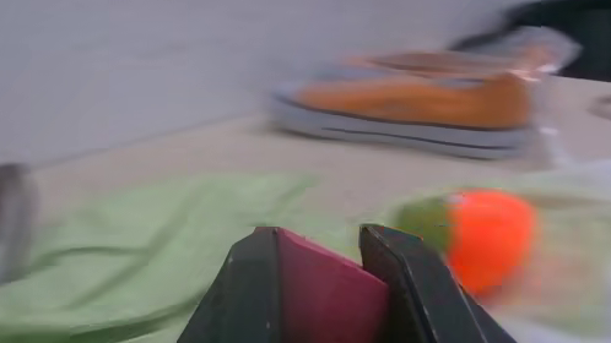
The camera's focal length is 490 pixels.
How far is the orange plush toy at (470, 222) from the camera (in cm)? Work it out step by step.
True size ≈ 5.3 cm
Edge pixels: (442, 197), (519, 266)
Size in the image = √((519 − 442)² + (266 − 197)²) = 103 px
Depth = focal length × true size ÷ size in the image = 490 × 5.3 ÷ 103 = 25.2 cm
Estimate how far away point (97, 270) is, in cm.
26.2
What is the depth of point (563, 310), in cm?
23.1
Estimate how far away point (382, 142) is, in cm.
52.0
